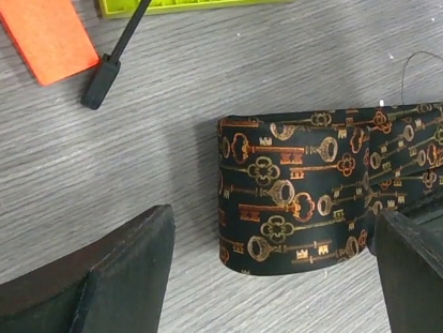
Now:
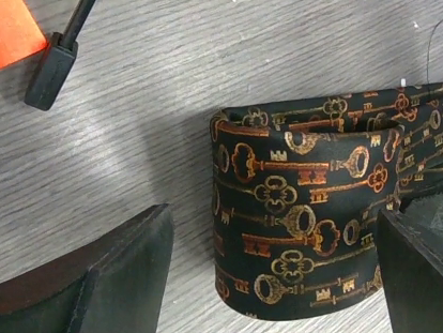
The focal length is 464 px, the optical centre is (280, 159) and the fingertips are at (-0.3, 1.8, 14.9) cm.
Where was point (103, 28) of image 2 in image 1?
[138, 53]
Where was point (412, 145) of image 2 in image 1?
[388, 153]
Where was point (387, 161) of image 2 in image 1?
[355, 152]
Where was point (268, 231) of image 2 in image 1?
[258, 201]
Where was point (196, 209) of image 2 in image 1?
[205, 196]
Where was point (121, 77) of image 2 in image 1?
[151, 89]
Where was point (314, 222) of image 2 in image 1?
[293, 193]
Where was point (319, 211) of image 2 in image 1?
[297, 185]
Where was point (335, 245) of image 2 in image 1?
[311, 214]
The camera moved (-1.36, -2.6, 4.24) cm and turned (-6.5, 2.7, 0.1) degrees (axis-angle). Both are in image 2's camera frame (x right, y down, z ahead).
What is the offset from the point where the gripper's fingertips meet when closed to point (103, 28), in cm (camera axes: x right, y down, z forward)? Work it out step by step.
In image 1: (138, 53)
Lens distortion: small
With the camera's turn undone = (138, 53) rotated by (6.5, -2.7, -0.1) degrees = (108, -6)
Parallax in y = -6 - 28 = -34 px
Pixels from centre = -6 - 159 = -165 px
Depth = (focal length · move down - pixels from centre · move ahead) / parallax = (464 · (-2.6) - (-165) · 4.24) / (-34) = (-1206.4 - (-699.6)) / (-34) = -506.8 / (-34) = 14.9 cm
Right of the camera = (x - centre x) · depth / focal length = (103 - 280) · 14.9 / 464 = -5.7 cm
Down from the camera = (y - centre y) · depth / focal length = (28 - 159) · 14.9 / 464 = -4.2 cm
Offset = (right, down, depth) - fingertips = (-5.7, -4.2, 14.9) - (-0.3, 1.8, 14.9) = (-5.4, -6.0, 0.0) cm
Would the fingertips close on that exact spot? no
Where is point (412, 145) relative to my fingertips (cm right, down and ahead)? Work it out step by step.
In image 1: (388, 153)
Lens distortion: small
With the camera's turn undone = (388, 153) rotated by (6.5, -2.7, -0.1) degrees = (366, 100)
Parallax in x = 366 - 412 = -46 px
Pixels from centre = 366 - 280 = 86 px
Depth = (focal length · move right - pixels from centre · move ahead) / parallax = (464 · (-1.36) - 86 · 4.24) / (-46) = (-631.04 - 364.64) / (-46) = -995.68 / (-46) = 21.6 cm
Right of the camera = (x - centre x) · depth / focal length = (412 - 280) · 21.6 / 464 = 6.1 cm
Down from the camera = (y - centre y) · depth / focal length = (145 - 159) · 21.6 / 464 = -0.7 cm
Offset = (right, down, depth) - fingertips = (6.1, -0.7, 21.6) - (-0.3, 1.8, 14.9) = (6.4, -2.5, 6.7) cm
Would the fingertips close on that exact spot? no
